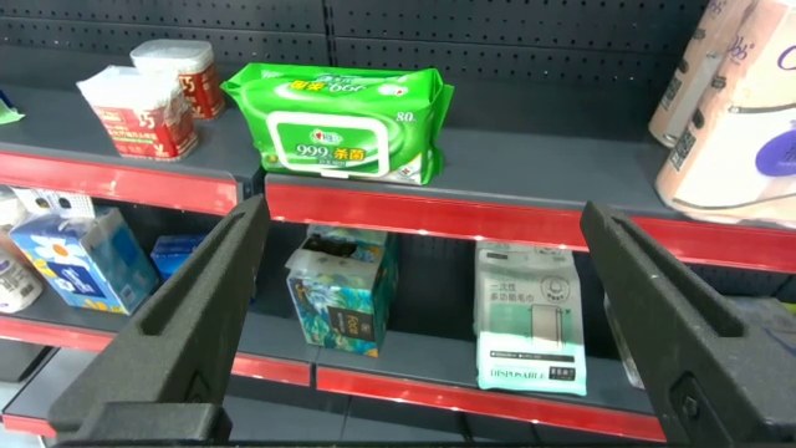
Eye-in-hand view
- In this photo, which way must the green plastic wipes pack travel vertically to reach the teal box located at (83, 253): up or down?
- down
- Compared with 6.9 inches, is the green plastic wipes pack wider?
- no
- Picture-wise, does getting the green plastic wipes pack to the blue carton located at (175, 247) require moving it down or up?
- down
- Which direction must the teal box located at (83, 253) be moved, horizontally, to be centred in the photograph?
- right
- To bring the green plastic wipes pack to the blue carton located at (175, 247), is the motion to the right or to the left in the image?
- left
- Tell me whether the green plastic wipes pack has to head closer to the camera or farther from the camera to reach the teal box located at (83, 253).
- farther
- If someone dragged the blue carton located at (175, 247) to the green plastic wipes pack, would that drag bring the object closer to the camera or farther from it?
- closer
